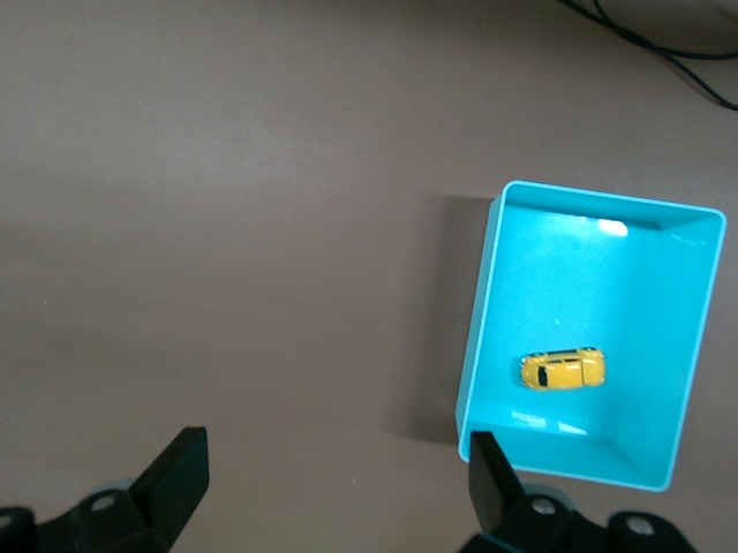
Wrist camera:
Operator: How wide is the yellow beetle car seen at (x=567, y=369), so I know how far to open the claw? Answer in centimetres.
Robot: 4.6 centimetres
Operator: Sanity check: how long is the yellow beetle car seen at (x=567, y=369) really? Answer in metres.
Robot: 0.104 metres
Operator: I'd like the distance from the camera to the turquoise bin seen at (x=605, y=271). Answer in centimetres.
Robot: 57.7 centimetres
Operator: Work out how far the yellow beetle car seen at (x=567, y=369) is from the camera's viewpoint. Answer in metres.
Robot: 0.560 metres
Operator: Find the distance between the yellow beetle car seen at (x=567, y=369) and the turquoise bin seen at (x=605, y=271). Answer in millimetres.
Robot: 138 millimetres
